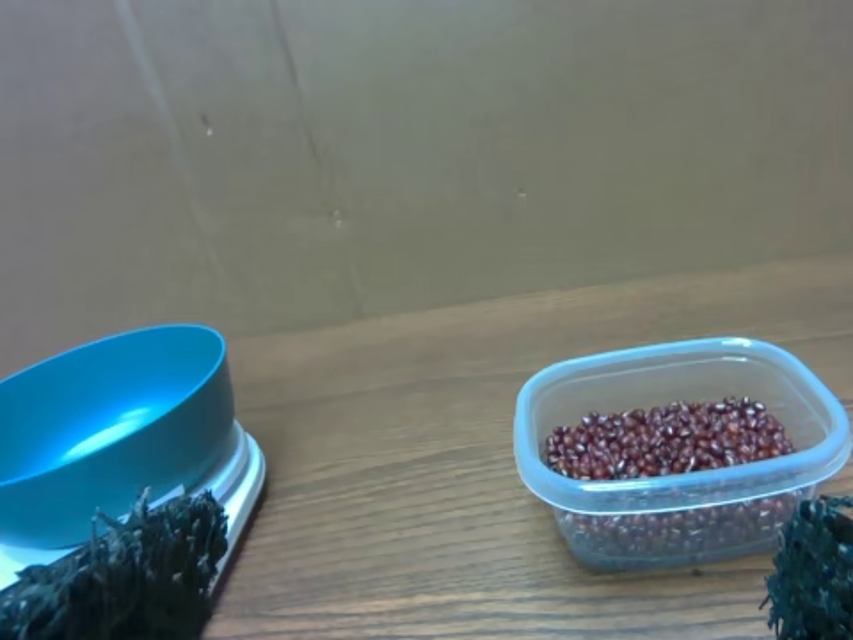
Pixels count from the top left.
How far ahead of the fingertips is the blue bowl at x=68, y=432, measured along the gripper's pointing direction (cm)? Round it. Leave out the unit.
26
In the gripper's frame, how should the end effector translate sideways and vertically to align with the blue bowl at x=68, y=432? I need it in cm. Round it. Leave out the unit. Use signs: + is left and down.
(31, 17)
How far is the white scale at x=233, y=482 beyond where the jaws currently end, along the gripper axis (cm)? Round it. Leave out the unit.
22
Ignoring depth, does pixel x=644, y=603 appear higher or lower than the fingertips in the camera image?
lower
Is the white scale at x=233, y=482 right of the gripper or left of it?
left
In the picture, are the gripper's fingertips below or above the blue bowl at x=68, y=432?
below
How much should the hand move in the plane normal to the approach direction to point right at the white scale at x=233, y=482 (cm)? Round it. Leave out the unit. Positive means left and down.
(18, 18)
